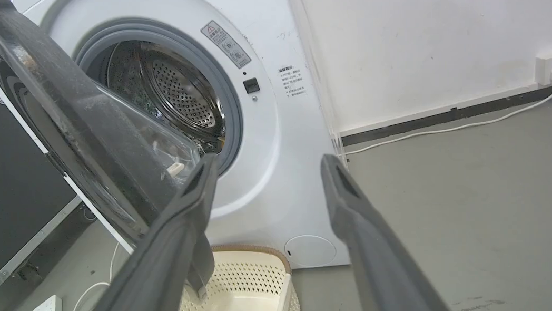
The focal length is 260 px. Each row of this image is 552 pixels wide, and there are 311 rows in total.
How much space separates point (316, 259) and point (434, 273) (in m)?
0.24

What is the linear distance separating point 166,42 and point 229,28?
0.10 meters

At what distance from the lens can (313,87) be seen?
38.5 cm

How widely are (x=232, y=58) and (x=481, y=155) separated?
2.552 ft

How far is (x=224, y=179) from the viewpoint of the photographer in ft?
1.72

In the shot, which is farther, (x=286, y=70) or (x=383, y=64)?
(x=383, y=64)

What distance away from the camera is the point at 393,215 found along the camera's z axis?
708 millimetres

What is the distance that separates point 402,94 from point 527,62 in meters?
0.38

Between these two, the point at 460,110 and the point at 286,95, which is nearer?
the point at 286,95

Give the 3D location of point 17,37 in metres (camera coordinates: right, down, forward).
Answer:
(-0.196, -0.089, 0.174)

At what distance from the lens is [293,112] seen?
16.11 inches

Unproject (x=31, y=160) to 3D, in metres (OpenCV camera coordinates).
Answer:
(-1.031, 0.023, 1.003)

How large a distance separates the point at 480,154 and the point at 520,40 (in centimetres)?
37.8

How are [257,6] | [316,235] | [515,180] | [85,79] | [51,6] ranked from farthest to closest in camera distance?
[515,180]
[316,235]
[51,6]
[257,6]
[85,79]

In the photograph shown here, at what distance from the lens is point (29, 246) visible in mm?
937

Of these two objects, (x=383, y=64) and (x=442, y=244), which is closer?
(x=442, y=244)

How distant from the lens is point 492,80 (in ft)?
2.79

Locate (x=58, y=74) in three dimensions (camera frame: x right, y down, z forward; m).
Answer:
(-0.162, -0.060, 0.176)

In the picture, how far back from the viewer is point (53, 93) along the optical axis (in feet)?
0.54

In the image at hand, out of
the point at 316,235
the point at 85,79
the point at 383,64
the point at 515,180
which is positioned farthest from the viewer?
the point at 383,64

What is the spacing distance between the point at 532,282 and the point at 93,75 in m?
0.90

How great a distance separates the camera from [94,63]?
434mm

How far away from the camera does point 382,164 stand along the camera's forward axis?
888mm
